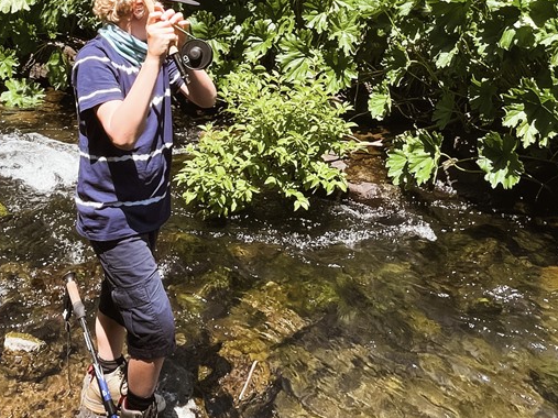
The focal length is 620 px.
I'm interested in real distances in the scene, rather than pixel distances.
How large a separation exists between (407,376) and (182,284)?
1513mm

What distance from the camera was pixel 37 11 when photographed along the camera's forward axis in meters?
6.48

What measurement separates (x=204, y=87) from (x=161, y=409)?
1.52 metres

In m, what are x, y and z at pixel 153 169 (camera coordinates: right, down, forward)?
(-0.46, -0.15, 2.27)

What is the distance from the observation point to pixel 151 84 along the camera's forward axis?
1937 millimetres

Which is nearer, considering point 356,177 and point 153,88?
point 153,88

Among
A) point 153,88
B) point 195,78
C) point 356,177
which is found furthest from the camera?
point 356,177

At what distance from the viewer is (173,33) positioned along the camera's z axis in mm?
1963

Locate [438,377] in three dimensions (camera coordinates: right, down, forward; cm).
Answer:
(87, 91, 355)

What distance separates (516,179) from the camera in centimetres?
486

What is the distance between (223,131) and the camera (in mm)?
4706

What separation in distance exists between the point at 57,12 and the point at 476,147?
4424mm

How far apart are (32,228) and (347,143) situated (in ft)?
8.12

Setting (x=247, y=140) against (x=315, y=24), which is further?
(x=315, y=24)

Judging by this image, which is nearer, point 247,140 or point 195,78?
point 195,78

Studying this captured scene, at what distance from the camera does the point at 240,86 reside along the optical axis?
4.81m

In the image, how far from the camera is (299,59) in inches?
232

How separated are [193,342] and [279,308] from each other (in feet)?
2.07

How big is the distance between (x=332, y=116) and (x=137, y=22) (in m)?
2.73

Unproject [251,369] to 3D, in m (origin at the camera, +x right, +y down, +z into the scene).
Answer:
(-0.15, 0.83, 3.42)

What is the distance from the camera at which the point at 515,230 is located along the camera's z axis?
5101 millimetres

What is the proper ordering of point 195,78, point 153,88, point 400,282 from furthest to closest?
point 400,282 > point 195,78 > point 153,88

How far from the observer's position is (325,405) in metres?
3.29
